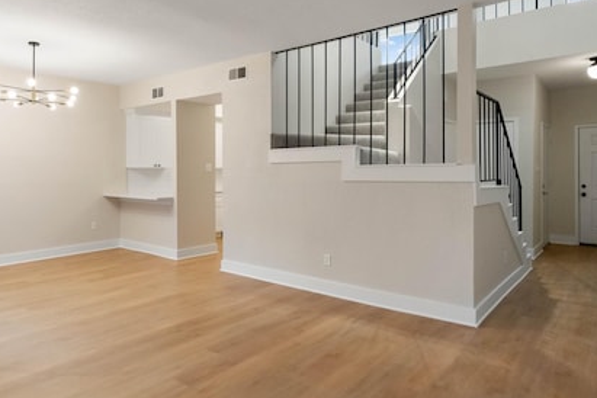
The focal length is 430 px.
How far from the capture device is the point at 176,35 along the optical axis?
14.0 ft

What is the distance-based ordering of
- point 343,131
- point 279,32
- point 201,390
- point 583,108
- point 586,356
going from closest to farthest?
point 201,390 → point 586,356 → point 279,32 → point 343,131 → point 583,108

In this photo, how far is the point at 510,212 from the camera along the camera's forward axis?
4.83 metres

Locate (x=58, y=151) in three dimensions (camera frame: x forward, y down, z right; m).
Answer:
(6.13, -0.72, -3.64)

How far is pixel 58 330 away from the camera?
340 centimetres

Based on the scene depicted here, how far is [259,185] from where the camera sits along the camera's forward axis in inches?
203

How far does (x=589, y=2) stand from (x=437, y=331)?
442cm

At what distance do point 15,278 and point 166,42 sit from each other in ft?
11.0

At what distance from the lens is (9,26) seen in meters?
3.85

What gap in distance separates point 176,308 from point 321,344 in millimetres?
1501

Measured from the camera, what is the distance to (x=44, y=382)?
259 cm

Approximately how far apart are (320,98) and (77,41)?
326 centimetres

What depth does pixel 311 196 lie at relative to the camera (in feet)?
15.4

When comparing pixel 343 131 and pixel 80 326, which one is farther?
pixel 343 131

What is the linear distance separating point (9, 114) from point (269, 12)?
4.23 m

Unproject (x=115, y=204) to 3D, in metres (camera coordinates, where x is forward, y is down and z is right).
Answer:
(6.98, 0.08, -3.11)

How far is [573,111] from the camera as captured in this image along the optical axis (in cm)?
766

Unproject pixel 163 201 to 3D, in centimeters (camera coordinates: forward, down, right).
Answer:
(617, 2, -201)

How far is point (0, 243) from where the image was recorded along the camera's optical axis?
18.4ft

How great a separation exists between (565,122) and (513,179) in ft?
7.39

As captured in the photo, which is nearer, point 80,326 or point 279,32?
point 80,326

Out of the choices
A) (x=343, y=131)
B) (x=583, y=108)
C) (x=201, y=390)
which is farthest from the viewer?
(x=583, y=108)
